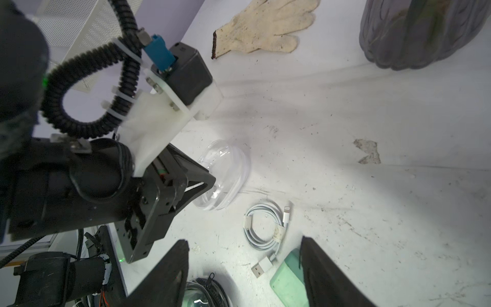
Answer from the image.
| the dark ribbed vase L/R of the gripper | right |
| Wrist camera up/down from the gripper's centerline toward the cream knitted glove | up |
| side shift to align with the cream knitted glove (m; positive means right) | 0.046 |
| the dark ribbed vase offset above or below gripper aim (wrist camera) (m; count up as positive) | 0.109 |
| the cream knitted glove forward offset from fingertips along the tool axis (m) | 0.328 |
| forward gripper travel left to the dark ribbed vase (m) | 0.139 |
